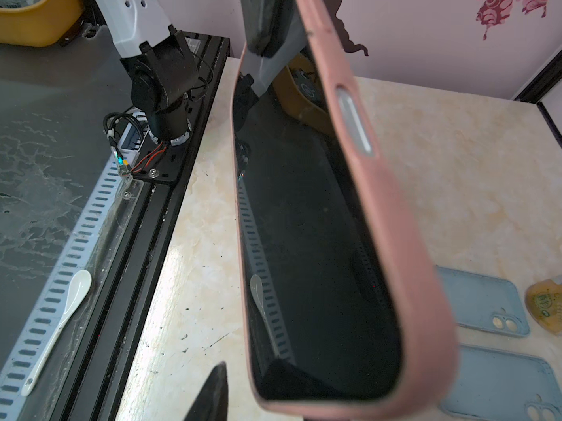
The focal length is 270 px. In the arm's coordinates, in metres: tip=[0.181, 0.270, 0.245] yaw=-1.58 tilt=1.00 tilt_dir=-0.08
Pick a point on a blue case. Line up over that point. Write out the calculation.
Blue case: at (485, 302)
Where the gripper would land: (235, 386)
Gap right in the picture: about 0.337 m
Gap up in the picture: about 0.093 m
Picture right, in the arm's axes = (cos(yaw), sin(yaw)) = (cos(-1.58), sin(-1.58)) = (-0.009, -1.000)
Picture up, in the arm's axes = (-sin(yaw), cos(yaw)) = (1.000, -0.009)
Move = gap right * picture right + gap up * picture up = 0.337 * (-0.009, -1.000) + 0.093 * (1.000, -0.009) = (0.090, -0.338) m
Target = tip + move = (0.181, 0.270) + (0.090, -0.338) = (0.271, -0.068) m
Length of the move = sqrt(0.090^2 + (-0.338)^2) = 0.350 m
Lined up before moving (within 0.02 m)? 0.350 >= 0.02, so no
